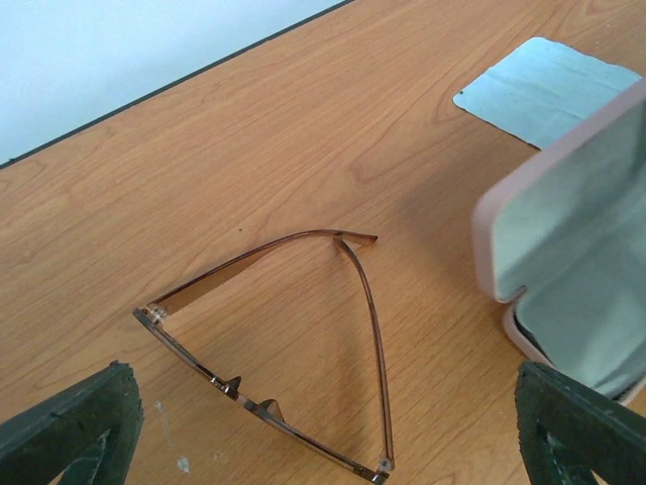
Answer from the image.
**Question:** In 3D, how far are the fingertips from the pink case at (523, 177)?
A) 0.147 meters
B) 0.040 meters
C) 0.284 meters
D) 0.076 meters
**Answer:** A)

**Question:** How far do the arm's fingertips sit from the light blue cloth at (546, 86)?
A) 0.364 meters
B) 0.256 meters
**Answer:** A)

**Question:** L/R offset to the lid from the tips?
A) 0.109 meters left
B) 0.109 meters right
**Answer:** B)

**Question:** Compute the depth of the lid in camera coordinates.
A) 1.148 meters
B) 0.368 meters
C) 0.208 meters
D) 0.650 meters
**Answer:** C)

